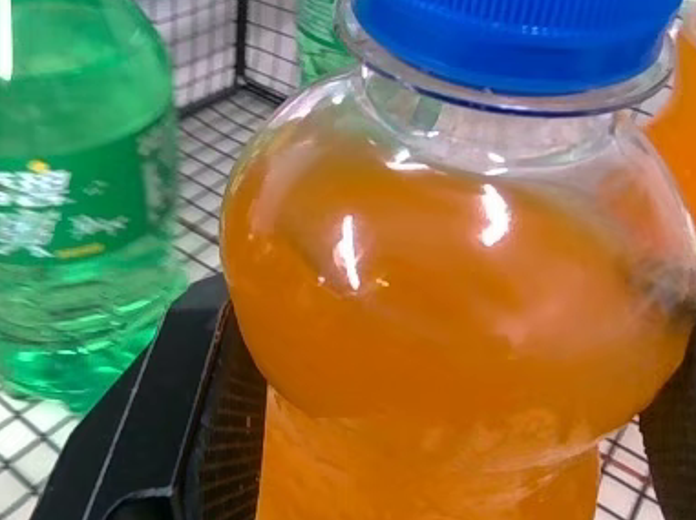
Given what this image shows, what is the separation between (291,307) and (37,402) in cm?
18.1

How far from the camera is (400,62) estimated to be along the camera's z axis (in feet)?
0.208

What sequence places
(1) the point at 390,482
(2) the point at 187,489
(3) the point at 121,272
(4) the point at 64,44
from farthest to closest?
(3) the point at 121,272 → (4) the point at 64,44 → (1) the point at 390,482 → (2) the point at 187,489

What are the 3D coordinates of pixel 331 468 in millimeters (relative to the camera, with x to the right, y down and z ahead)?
(-2, 24, 84)

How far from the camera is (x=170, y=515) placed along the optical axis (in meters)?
0.060

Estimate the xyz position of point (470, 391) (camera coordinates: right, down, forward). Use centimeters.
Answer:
(1.1, 1.2, 6.8)

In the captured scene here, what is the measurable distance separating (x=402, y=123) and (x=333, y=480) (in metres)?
0.045

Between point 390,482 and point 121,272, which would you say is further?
point 121,272

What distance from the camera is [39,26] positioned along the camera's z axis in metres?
0.152

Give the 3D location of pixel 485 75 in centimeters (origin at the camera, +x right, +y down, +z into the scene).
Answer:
(1.1, -1.5, 6.0)

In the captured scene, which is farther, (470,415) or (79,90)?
(79,90)

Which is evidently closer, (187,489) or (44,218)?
(187,489)

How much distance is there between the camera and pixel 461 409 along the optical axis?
6.9cm

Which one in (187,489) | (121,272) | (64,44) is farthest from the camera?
(121,272)

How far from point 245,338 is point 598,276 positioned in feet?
0.117

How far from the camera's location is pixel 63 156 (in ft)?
0.521

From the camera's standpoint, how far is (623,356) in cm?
7.1

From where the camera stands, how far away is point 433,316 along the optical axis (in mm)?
67

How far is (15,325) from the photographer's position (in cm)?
18.8

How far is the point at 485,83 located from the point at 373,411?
0.106 ft

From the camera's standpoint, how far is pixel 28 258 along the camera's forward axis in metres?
0.169

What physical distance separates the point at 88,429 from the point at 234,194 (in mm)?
28
